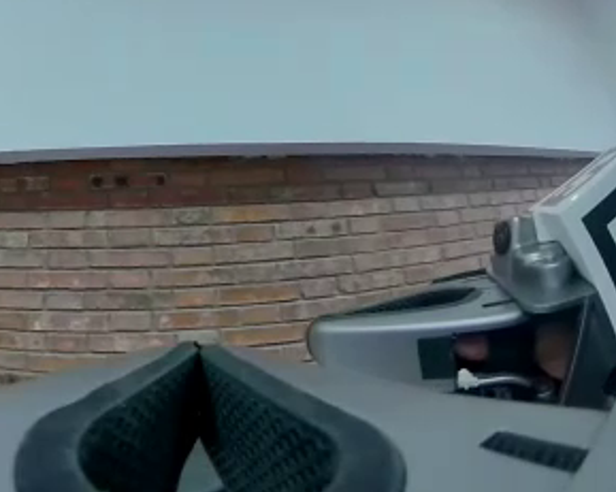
<question>Which is nearer to the camera, would you say: the spot at pixel (444, 326) or the spot at pixel (148, 30)?</question>
<answer>The spot at pixel (444, 326)</answer>
<question>Which is nearer to the camera, would you say: the spot at pixel (114, 120) or the spot at pixel (312, 135)?</question>
<answer>The spot at pixel (114, 120)</answer>
<question>What depth would a depth sensor at the camera report for the spot at pixel (69, 265)? Report lengths in centimeters. A rough figure will do.</question>
<answer>74 centimetres</answer>
<question>How far is the spot at pixel (148, 30) away from the spot at pixel (114, 120)? Report lengths in centimeters. A rough figure will do.</question>
<answer>33 centimetres</answer>
<question>How far is the spot at pixel (216, 96) from where the picture was taken? Report lengths in centimeters. A rough figure will do.</question>
<answer>81 centimetres</answer>
<question>Estimate the camera's range to the spot at pixel (214, 67). Report lengths in centimeters. A rough figure will do.</question>
<answer>82 centimetres</answer>
